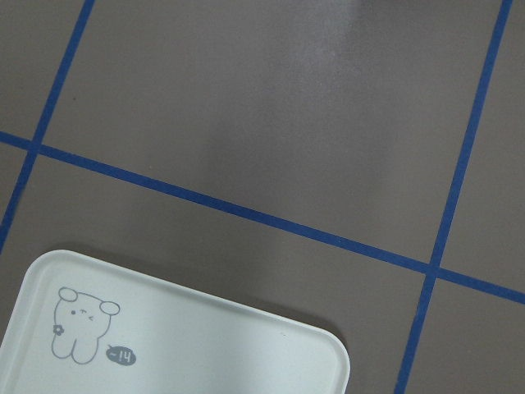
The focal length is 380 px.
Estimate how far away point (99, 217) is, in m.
0.365
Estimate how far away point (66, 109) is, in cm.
37.3
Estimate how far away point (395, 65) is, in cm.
37.8
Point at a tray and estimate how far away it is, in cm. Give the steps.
Location: (181, 345)
Edge pixels: (10, 320), (325, 320)
Apparent span = 325 - 10 = 315 px
Actual span ≈ 29.4 cm
Depth = focal length · actual span / apparent span = 380 · 29.4 / 315 = 35.5 cm
